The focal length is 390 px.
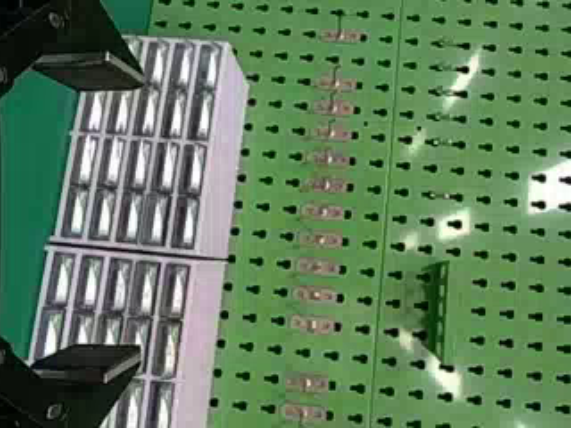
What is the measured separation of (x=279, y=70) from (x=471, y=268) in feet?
1.697

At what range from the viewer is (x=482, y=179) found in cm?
67.3

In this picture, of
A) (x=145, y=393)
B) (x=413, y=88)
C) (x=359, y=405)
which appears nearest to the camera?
(x=145, y=393)

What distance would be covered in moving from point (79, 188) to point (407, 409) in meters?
0.634

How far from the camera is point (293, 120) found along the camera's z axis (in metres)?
0.735

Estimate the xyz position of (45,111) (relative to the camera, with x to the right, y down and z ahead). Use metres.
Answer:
(-0.333, -0.143, 0.570)

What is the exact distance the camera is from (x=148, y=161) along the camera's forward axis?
591 millimetres

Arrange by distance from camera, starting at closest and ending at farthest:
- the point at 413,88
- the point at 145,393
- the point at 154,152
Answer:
the point at 145,393 < the point at 154,152 < the point at 413,88

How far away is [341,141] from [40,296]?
1.762ft

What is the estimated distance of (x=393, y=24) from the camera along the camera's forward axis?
737 millimetres

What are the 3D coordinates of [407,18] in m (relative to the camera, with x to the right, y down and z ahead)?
(0.242, -0.387, 0.741)

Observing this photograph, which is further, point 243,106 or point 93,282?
point 243,106

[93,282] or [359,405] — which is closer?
[93,282]

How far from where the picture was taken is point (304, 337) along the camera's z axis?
2.214ft

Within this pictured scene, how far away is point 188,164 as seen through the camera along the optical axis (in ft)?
1.923

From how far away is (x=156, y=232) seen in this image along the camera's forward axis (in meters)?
0.564

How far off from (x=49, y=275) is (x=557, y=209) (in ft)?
2.740

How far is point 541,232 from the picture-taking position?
0.663m

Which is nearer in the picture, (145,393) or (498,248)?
(145,393)

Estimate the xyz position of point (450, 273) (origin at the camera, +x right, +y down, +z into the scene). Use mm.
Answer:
(261, 95, 586)

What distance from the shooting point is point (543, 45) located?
693 mm

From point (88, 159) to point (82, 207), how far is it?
73mm

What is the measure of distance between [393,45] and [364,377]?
24.40 inches
